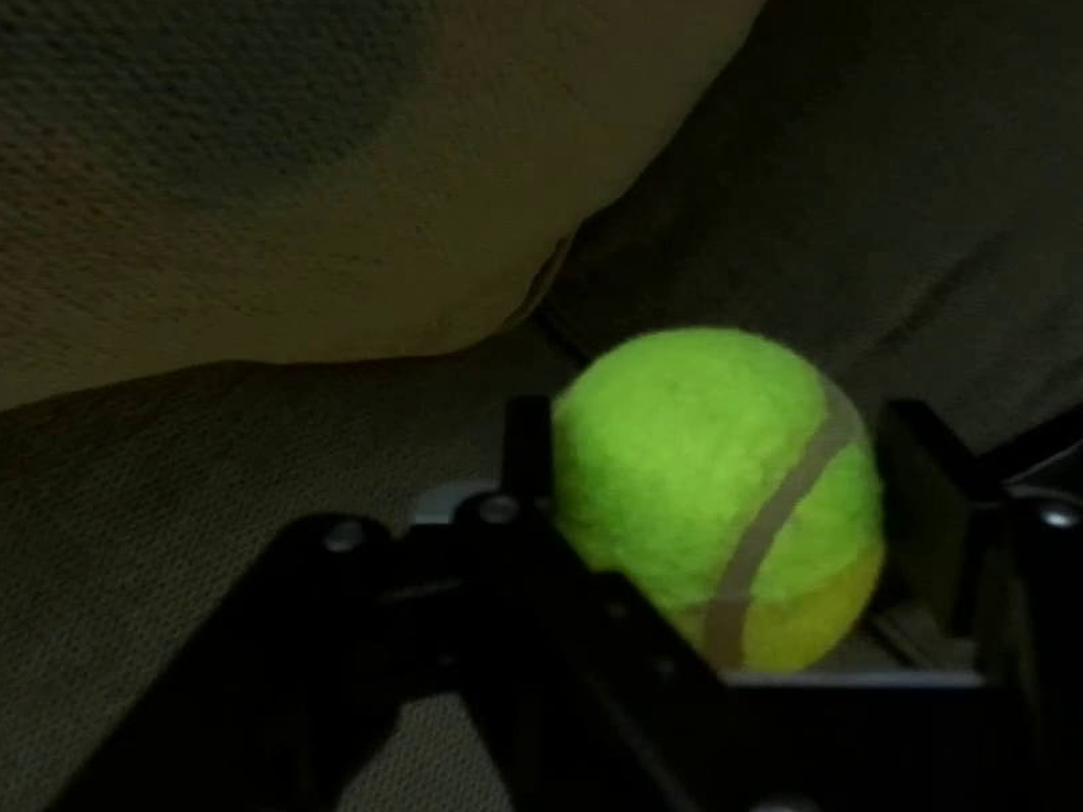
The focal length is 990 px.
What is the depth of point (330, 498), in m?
0.344
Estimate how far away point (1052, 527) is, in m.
0.121
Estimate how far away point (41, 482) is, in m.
0.305
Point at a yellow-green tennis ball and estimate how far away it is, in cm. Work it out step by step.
Location: (717, 485)
Endpoints: (585, 371), (866, 599)
Span in pixels = √((866 - 585)² + (599 - 371)²) = 362 px
True span ≈ 5.9 cm
Distance from the camera = focal length × true span / span in pixels = 990 × 5.9 / 362 = 16.1 cm
